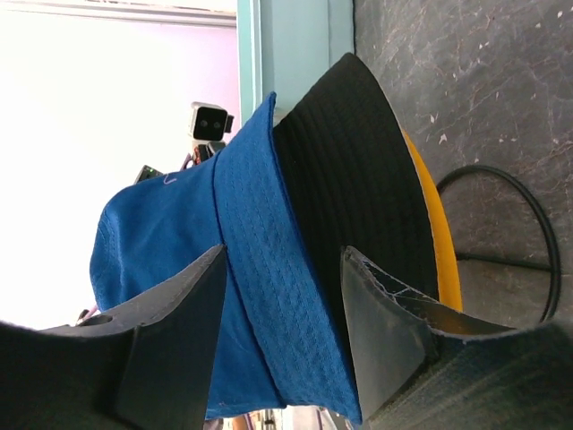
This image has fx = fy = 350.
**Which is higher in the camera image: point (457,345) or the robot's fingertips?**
The robot's fingertips.

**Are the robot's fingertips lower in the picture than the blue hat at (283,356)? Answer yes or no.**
No.

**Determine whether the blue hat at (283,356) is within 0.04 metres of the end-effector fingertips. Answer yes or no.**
No.

